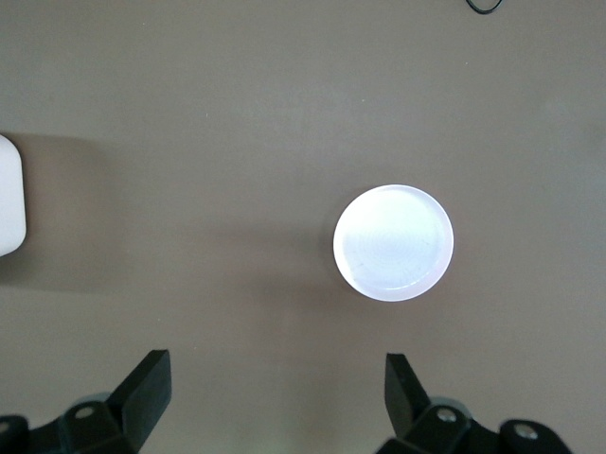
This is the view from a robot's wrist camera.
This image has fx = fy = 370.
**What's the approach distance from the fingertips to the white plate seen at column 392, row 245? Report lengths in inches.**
16.3

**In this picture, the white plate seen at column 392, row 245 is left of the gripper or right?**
right

